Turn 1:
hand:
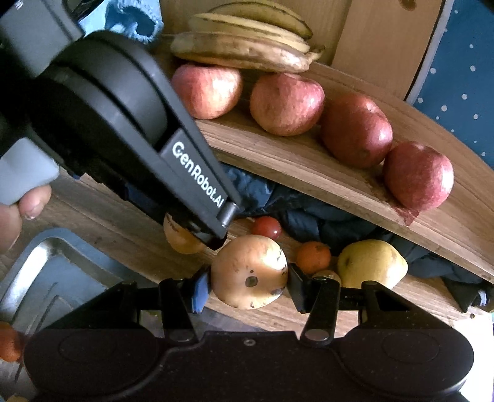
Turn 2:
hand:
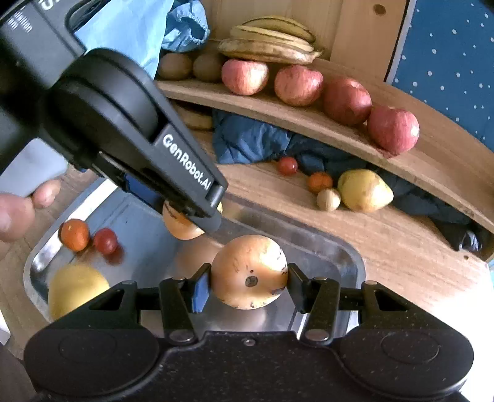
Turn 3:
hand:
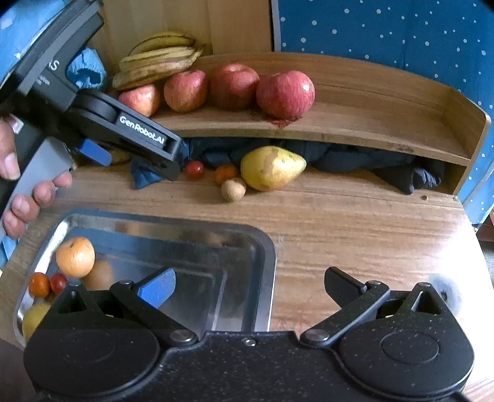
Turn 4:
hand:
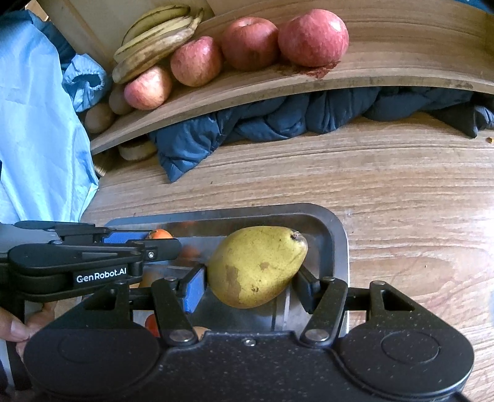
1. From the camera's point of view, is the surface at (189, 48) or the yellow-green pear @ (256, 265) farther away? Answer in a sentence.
The surface at (189, 48) lies farther out.
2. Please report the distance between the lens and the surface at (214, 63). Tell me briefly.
0.22 m from the camera.
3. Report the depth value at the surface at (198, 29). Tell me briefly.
Around 0.22 m.
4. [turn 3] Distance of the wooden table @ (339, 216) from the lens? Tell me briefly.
Estimated at 0.24 m.
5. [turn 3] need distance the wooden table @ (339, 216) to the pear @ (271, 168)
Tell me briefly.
Somewhere around 0.09 m.
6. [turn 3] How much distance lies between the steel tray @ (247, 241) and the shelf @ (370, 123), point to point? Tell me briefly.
~0.21 m
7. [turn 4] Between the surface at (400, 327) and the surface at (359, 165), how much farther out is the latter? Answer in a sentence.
My estimate is 0.15 m.
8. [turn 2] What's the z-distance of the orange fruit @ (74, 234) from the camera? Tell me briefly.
Somewhere near 0.17 m.
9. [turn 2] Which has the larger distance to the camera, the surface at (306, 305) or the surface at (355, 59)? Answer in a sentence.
The surface at (355, 59), it's more distant.
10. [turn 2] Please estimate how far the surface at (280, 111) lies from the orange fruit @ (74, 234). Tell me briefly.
Looks like 0.28 m.
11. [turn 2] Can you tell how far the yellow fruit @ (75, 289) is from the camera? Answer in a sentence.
I'd estimate 0.12 m.
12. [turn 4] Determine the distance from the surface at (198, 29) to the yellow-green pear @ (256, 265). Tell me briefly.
0.29 m
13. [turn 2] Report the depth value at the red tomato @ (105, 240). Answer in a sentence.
The camera is 0.18 m from the red tomato @ (105, 240).
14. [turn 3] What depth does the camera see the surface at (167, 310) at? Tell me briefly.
About 0.19 m.
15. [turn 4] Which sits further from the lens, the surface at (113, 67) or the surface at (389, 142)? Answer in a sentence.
It's the surface at (113, 67).
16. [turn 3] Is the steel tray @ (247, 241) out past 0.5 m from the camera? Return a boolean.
false
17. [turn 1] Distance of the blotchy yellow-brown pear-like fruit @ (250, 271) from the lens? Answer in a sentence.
The blotchy yellow-brown pear-like fruit @ (250, 271) sits about 0.12 m away.
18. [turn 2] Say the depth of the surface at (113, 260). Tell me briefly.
Around 0.19 m.
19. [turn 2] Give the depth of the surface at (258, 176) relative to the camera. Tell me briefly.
Roughly 0.29 m.
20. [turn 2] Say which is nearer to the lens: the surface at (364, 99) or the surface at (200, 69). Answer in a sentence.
The surface at (364, 99) is the nearer one.
